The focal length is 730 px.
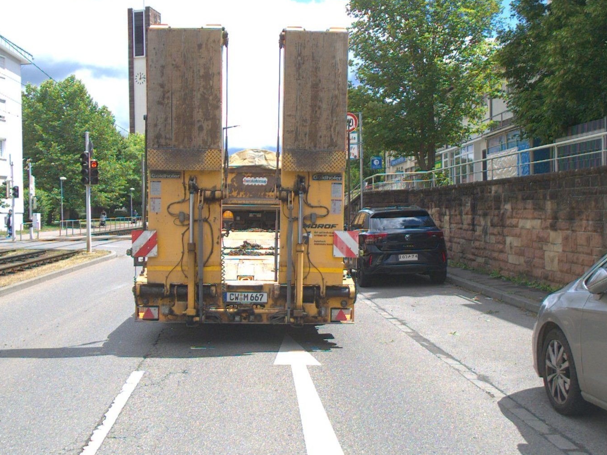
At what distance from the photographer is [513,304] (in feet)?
38.3

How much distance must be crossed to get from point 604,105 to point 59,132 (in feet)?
191

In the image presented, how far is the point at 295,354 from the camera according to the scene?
7829 mm

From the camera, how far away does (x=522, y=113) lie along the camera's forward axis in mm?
19814

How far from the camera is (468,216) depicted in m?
16.6

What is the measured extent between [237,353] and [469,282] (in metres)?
7.35

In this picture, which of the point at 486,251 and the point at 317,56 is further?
the point at 486,251

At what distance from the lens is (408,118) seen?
2417 cm

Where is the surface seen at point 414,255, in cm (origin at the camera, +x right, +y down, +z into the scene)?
(217, 52, 1447)

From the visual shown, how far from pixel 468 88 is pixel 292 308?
805 inches

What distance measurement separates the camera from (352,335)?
8.45m

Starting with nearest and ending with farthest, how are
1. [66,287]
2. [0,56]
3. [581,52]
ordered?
[66,287] < [581,52] < [0,56]

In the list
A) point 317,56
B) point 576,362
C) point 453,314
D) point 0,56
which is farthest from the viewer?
point 0,56

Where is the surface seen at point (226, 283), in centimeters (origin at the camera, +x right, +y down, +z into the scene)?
(-88, 61, 828)

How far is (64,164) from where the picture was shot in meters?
62.8

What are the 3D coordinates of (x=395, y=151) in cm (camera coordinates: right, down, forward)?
(339, -267, 2701)

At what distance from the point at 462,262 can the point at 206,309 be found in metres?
10.2

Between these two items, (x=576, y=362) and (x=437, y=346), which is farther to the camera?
(x=437, y=346)

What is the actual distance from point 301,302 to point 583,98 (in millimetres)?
10803

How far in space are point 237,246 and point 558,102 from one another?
9503 millimetres

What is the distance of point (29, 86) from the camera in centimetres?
6448

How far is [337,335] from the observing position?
910 cm

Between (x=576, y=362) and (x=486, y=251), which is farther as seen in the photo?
(x=486, y=251)
